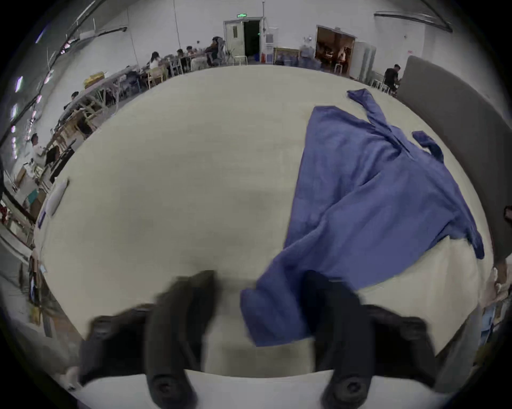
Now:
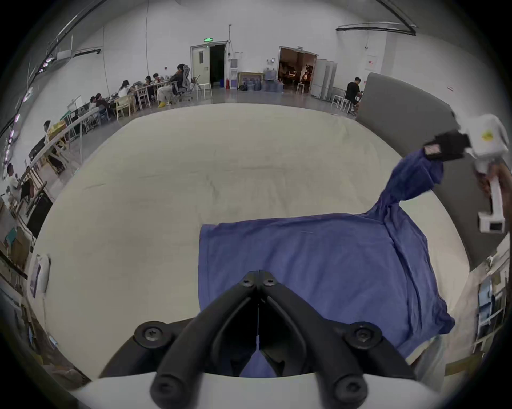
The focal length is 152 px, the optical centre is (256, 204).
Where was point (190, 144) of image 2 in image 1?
[243, 81]
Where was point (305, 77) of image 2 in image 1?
[342, 58]
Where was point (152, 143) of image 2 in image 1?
[200, 83]
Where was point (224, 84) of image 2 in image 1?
[259, 58]
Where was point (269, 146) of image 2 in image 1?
[322, 89]
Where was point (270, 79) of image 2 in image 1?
[307, 56]
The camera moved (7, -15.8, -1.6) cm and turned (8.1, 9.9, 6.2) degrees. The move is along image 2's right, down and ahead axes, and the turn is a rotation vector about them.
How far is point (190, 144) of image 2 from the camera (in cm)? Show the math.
In image 1: (243, 81)
Lens distortion: too large to triangulate
Depth ≈ 49.9 cm
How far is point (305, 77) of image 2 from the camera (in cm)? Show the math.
In image 1: (342, 58)
Lens distortion: too large to triangulate
Depth ≈ 532.7 cm
